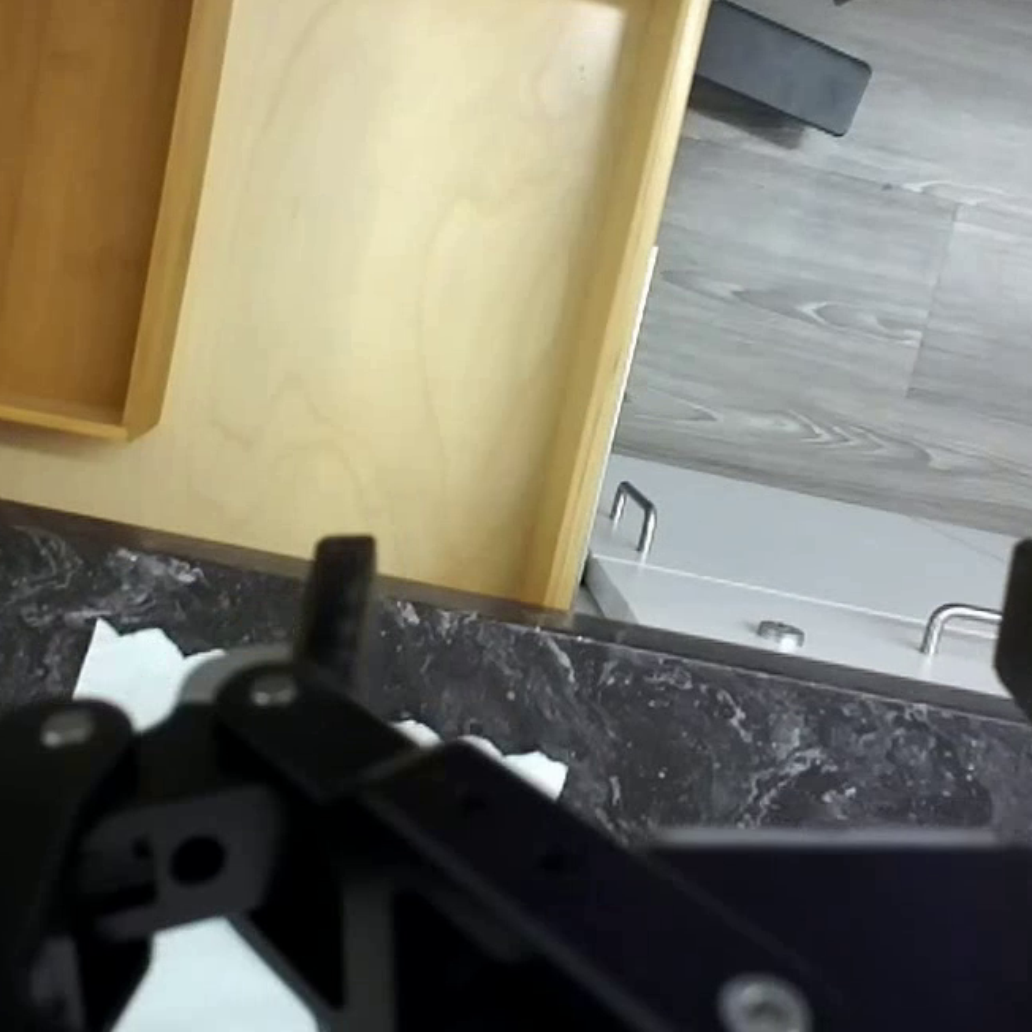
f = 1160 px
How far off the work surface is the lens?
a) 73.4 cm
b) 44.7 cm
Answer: b) 44.7 cm
